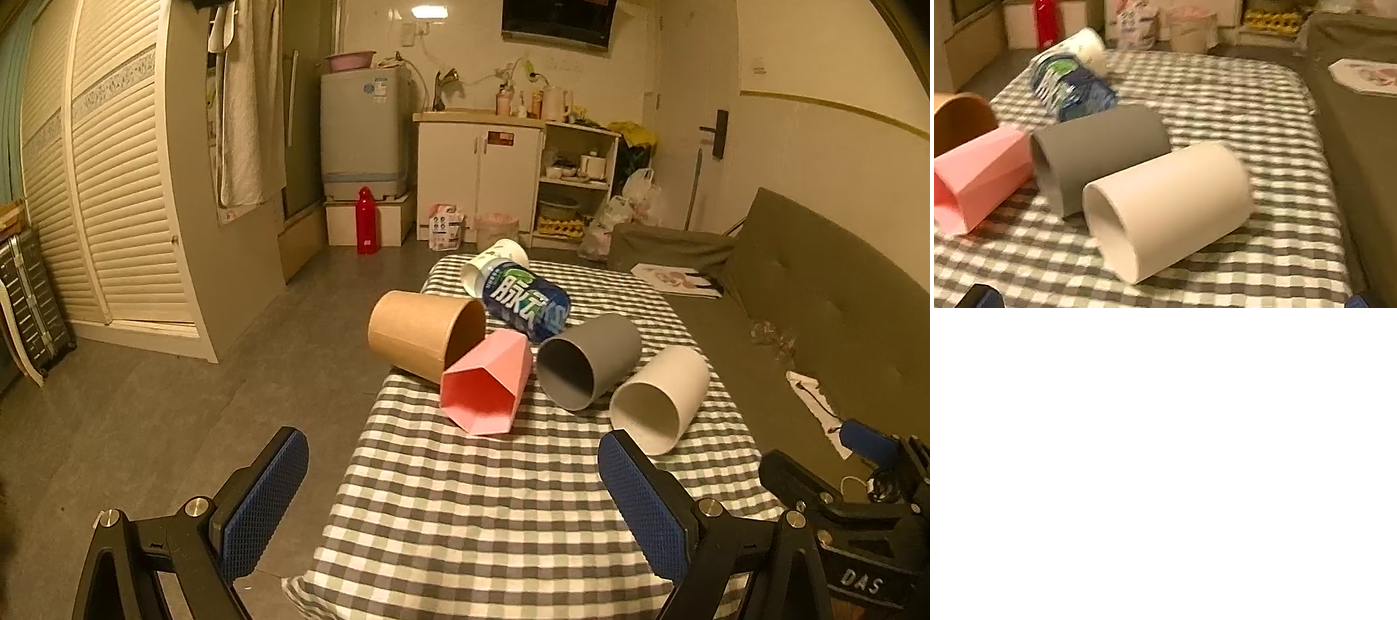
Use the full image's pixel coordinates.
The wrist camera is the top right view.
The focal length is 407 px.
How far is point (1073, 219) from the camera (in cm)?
31.4
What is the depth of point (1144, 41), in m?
1.996
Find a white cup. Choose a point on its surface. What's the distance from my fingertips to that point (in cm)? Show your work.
Where the fingertips would meet: pixel (1179, 283), depth: about 12.9 cm
White cup: pixel (1169, 210), depth: about 24.3 cm
Ahead = object depth - fingertip depth = 24.3 - 12.9 = 11.4 cm
Right of the fingertips: about -0.5 cm
Down from the fingertips: about -1.4 cm
Distance = sqrt(ahead^2 + right^2 + down^2) = sqrt(11.4^2 + (-0.5)^2 + (-1.4)^2) = 11.5 cm
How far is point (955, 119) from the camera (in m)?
0.332
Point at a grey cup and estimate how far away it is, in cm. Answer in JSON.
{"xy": [1100, 151], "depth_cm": 29.2}
